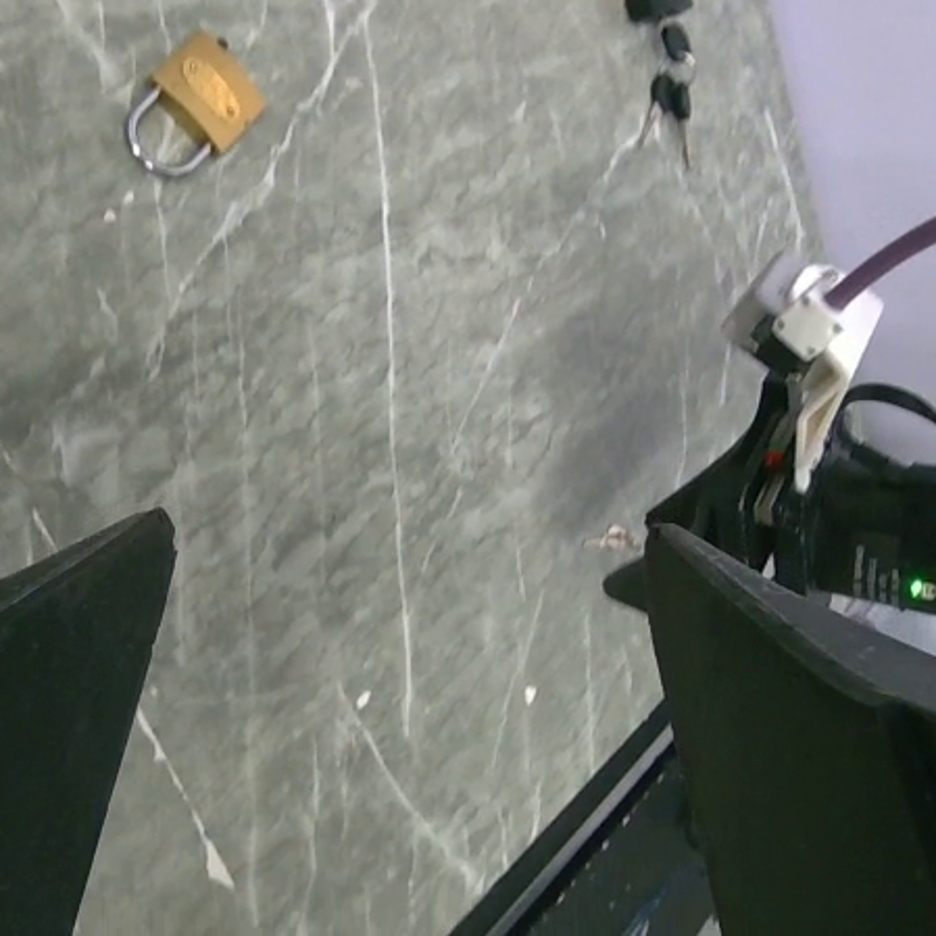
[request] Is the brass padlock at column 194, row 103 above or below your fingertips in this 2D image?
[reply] Above
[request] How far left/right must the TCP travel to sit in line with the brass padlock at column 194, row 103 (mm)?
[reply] Left by 90 millimeters
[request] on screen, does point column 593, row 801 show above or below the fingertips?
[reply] Below
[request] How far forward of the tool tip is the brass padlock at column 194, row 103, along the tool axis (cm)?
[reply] 21.2 centimeters
